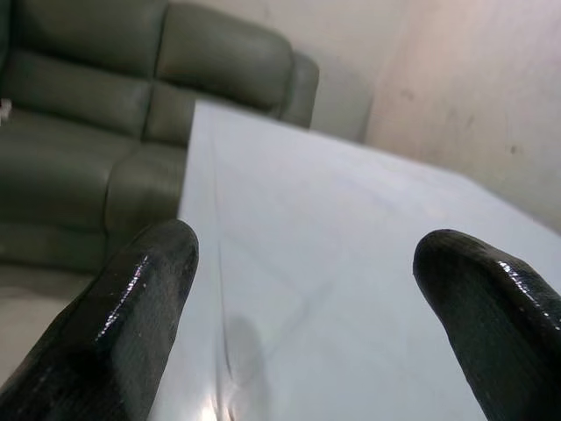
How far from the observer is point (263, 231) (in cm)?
32.3

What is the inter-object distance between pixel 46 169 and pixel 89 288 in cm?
100.5

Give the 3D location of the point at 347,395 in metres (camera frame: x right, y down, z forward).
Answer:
(0.033, 0.096, 0.186)

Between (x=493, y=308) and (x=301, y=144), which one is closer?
(x=493, y=308)

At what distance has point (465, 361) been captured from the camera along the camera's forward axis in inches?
3.19

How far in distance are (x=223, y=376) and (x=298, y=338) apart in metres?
0.057

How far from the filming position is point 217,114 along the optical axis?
698mm

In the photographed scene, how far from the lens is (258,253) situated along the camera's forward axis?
0.285 metres

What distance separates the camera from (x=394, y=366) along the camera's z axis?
21.8 cm

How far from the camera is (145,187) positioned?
0.969 m

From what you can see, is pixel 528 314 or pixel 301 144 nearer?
pixel 528 314

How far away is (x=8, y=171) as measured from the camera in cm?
85.9

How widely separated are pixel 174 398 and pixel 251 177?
0.320 metres

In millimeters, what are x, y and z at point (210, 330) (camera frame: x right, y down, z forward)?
(-41, 65, 195)

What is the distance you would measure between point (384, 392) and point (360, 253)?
6.53 inches

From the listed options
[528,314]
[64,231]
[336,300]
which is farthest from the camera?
[64,231]

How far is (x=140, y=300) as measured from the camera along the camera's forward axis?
0.065 meters

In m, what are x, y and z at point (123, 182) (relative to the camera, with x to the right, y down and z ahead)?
(-0.434, -0.076, 0.951)

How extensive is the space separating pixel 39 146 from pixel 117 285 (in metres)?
1.067

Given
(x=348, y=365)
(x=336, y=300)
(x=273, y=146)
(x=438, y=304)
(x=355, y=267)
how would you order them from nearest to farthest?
(x=438, y=304) → (x=348, y=365) → (x=336, y=300) → (x=355, y=267) → (x=273, y=146)

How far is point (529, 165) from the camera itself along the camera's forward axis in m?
0.941

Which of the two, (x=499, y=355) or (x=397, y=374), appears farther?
(x=397, y=374)

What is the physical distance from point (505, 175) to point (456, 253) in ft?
3.581
